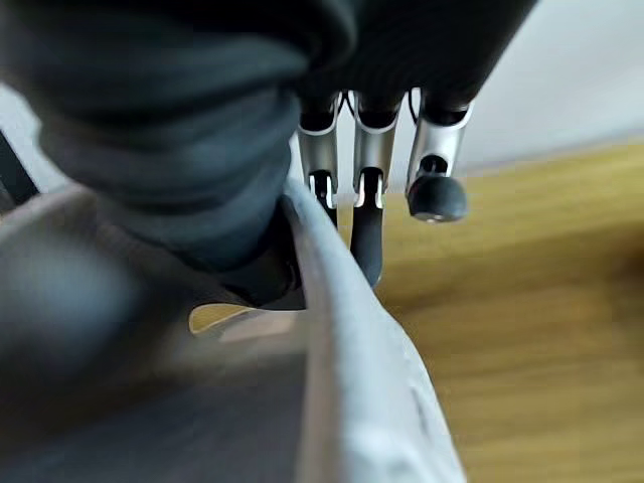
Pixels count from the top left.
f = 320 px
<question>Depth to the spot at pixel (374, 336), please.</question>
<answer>5.7 cm</answer>
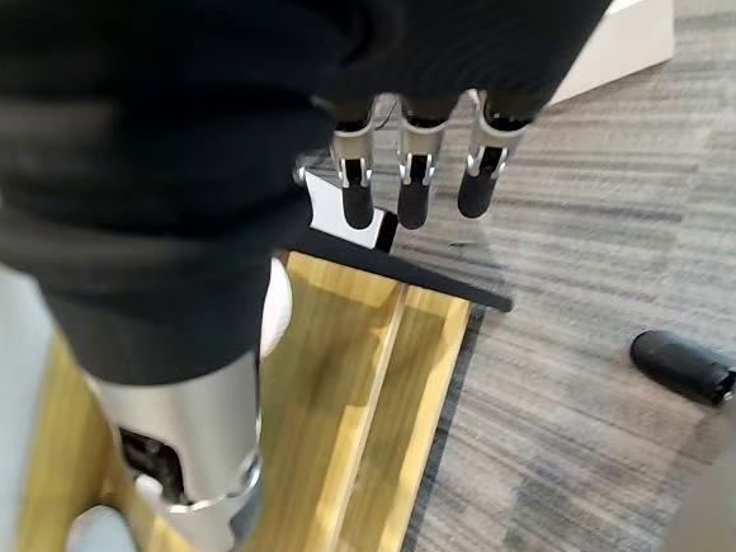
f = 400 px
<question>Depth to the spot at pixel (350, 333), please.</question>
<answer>46.8 cm</answer>
